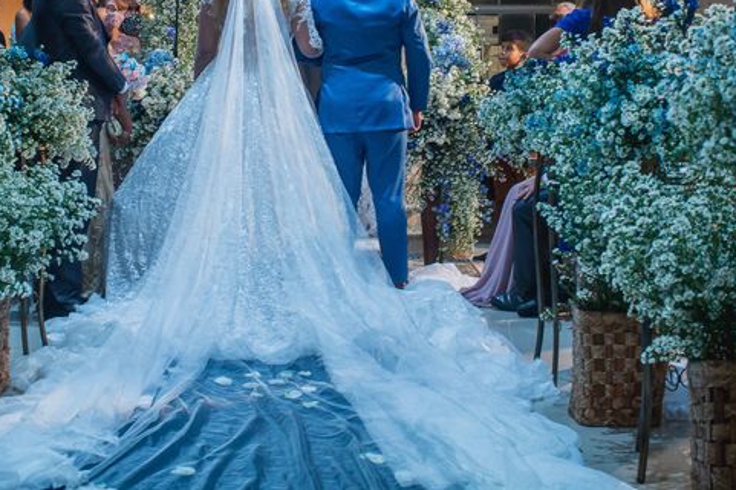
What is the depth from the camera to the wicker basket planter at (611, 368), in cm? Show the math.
Opposite edges: (617, 312), (617, 428)
True span across the line of sight ≈ 34.7 cm
Apparent span = 428 - 312 = 116 px
Focal length ≈ 1180 px
Distance = focal length · true span / apparent span = 1180 · 34.7 / 116 = 353.0 cm
